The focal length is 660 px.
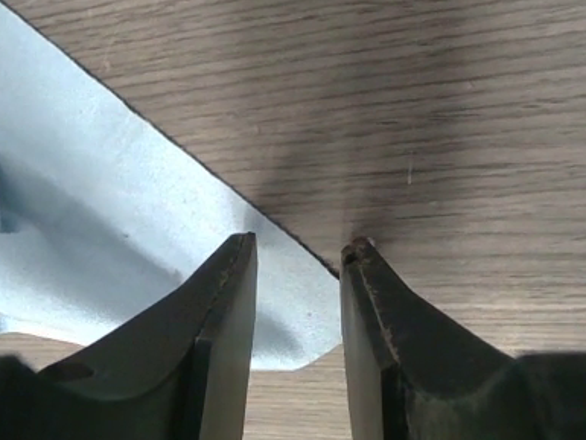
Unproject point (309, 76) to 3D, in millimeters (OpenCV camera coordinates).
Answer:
(3, -28, 128)

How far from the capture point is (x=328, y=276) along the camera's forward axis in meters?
0.155

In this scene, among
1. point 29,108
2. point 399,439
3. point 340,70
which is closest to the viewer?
point 399,439

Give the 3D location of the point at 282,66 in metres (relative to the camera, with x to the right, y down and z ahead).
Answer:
(-0.002, -0.030, 0.128)

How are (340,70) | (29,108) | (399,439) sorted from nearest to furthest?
1. (399,439)
2. (340,70)
3. (29,108)

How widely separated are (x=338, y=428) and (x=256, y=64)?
108 mm

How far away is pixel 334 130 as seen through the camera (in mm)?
133

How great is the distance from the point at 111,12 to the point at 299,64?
0.040 meters

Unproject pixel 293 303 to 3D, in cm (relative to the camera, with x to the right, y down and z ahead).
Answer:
(0.0, 2.0, 16.1)

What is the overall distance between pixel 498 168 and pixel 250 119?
0.168 ft

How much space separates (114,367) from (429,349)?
0.126 ft

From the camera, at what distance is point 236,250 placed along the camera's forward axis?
0.446ft

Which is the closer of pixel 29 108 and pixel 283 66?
pixel 283 66

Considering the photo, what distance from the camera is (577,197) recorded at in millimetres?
127

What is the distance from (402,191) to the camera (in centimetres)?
13.7

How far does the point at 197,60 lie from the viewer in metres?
0.133

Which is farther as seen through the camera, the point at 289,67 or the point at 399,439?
the point at 289,67

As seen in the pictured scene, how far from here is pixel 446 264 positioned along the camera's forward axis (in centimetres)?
14.5

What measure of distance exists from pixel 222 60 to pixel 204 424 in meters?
0.075

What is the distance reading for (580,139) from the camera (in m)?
0.120

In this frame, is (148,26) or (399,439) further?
(148,26)

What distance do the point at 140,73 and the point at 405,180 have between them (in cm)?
6.0

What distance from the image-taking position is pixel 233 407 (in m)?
0.113
